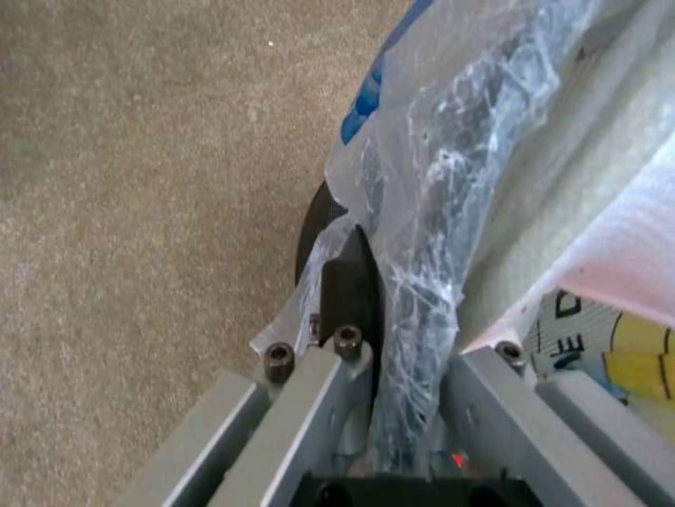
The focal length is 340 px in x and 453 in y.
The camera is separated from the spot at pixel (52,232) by 32.6 cm.
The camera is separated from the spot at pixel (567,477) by 6.1 cm.
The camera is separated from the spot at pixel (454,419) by 9.4 cm.
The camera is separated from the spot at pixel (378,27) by 48.4 cm.
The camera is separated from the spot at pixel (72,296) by 31.4 cm.
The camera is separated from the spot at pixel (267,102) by 40.9 cm.
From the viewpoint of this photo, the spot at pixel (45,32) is 38.7 cm away.
